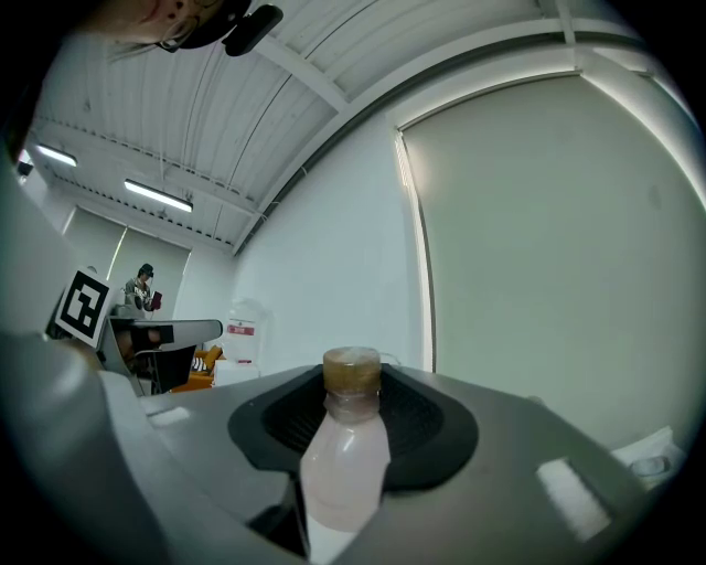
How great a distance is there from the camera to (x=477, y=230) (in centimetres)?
53.8

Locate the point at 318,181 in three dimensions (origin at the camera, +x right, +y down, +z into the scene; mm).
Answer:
(-307, -824, 1246)

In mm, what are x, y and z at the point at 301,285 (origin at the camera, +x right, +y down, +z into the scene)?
(-302, 24, 914)

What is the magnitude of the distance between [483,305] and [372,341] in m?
0.39

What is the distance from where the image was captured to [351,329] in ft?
1.91

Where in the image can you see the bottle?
[348, 440]

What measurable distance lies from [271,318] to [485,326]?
3.934 feet

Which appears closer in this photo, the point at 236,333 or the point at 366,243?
the point at 366,243

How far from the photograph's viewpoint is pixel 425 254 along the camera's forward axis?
25.79 inches

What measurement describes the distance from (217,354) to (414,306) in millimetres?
2952

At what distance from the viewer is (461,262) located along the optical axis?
555 millimetres

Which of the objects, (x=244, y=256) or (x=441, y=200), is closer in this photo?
(x=441, y=200)

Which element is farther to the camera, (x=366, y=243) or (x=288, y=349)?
(x=288, y=349)

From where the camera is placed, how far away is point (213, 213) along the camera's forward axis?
228.4cm

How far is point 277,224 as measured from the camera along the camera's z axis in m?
1.70

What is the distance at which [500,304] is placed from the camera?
433 mm

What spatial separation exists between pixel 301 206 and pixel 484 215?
4.247 feet

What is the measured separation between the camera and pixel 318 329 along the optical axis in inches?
28.02
